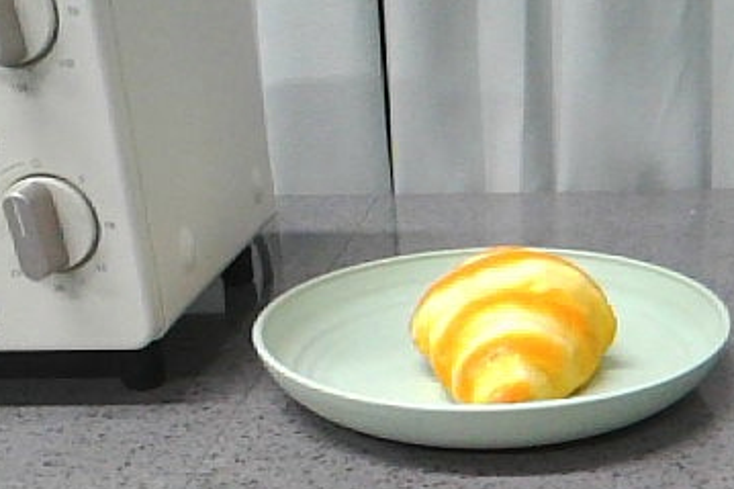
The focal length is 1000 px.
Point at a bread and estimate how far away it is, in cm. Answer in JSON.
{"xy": [518, 326], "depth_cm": 37.7}
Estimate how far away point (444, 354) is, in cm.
38.8
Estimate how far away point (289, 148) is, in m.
0.74
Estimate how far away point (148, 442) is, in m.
0.38
